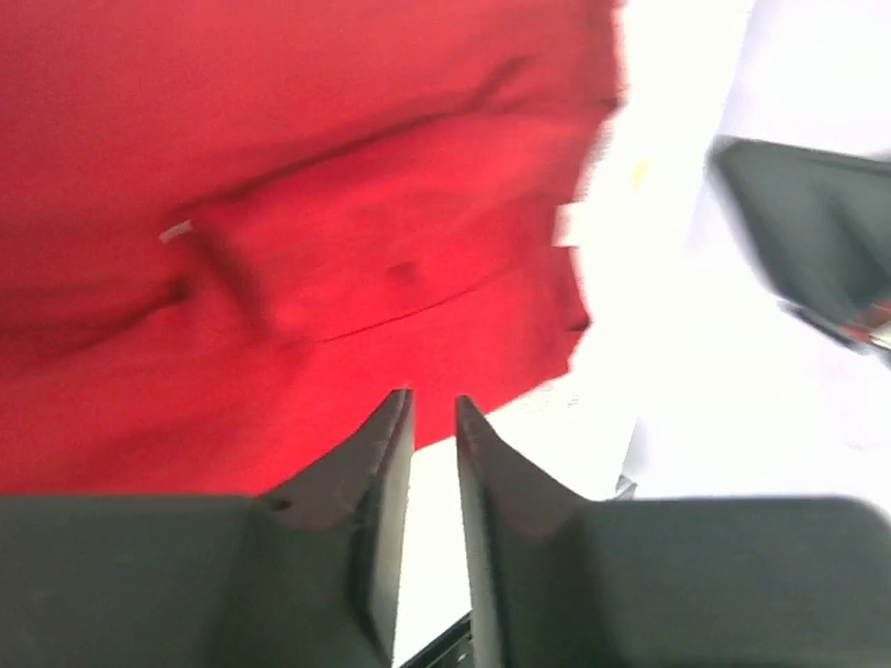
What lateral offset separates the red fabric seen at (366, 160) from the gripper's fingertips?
2.4 centimeters to the left

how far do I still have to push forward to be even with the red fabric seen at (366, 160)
approximately 9.6 centimeters

